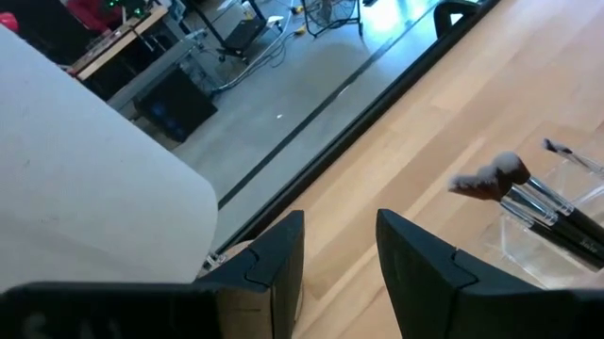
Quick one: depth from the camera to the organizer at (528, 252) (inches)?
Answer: 11.4 inches
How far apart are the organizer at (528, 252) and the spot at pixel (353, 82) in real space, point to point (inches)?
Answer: 83.0 inches
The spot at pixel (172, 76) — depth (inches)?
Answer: 107.8 inches
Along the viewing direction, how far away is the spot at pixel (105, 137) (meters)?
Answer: 0.207 meters
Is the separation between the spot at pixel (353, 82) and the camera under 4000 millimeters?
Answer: Yep
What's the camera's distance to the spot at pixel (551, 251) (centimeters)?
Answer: 28.1 centimeters
